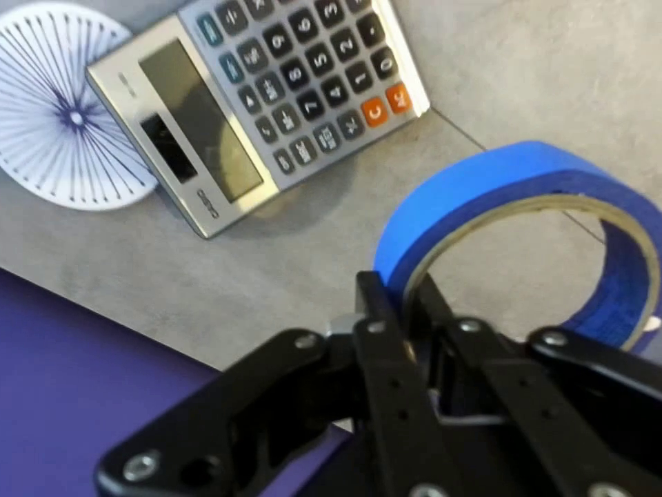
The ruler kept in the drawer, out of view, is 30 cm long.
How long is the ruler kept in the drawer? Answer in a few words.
30 cm
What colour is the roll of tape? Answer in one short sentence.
The roll of tape is blue.
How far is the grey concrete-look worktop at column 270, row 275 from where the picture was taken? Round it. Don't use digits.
thirty-two centimetres
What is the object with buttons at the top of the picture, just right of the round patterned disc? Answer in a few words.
A Casio calculator
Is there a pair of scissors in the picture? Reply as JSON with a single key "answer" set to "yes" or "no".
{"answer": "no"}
